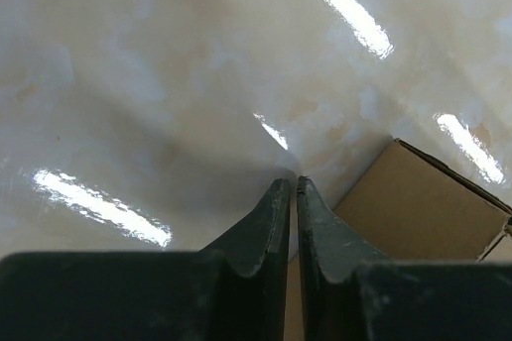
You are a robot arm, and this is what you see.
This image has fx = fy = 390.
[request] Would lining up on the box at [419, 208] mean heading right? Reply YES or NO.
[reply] YES
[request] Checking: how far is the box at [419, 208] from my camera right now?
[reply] 12.9 centimeters
